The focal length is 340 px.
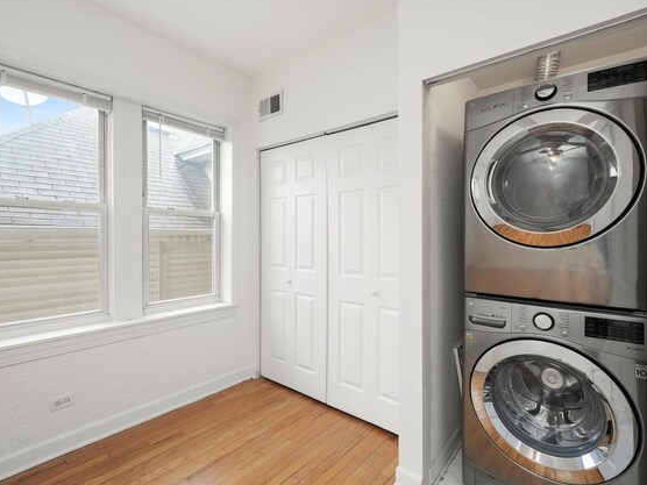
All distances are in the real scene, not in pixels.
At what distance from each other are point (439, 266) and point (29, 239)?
2.38m

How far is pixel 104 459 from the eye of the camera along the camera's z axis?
192 cm

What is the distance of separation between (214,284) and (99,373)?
3.52ft

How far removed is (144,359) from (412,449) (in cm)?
184

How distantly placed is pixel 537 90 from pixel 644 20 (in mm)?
349

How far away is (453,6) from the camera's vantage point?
1.49 meters

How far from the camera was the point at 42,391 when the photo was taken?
1.90m

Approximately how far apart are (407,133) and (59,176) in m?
2.12

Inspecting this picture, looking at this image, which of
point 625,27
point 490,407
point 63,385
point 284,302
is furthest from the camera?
point 284,302

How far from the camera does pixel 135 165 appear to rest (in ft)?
7.74

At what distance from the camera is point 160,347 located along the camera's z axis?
2.44 m

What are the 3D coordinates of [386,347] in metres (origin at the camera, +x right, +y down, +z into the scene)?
(0.42, 0.70, 2.26)

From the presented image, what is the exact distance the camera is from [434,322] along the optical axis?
1745 mm

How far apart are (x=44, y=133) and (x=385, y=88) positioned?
2.14 metres

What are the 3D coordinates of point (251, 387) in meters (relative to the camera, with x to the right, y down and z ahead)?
(-0.61, 1.23, 2.86)

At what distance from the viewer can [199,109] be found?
2642mm

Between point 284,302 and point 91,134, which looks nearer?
point 91,134

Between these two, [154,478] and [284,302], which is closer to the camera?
[154,478]

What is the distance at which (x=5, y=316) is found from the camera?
1903 mm

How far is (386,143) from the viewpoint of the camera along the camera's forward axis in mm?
2230

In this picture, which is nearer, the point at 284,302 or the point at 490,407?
the point at 490,407

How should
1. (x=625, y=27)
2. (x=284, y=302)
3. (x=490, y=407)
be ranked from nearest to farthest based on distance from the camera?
(x=625, y=27), (x=490, y=407), (x=284, y=302)

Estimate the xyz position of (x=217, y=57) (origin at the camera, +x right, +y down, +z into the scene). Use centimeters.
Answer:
(-86, -149, 268)
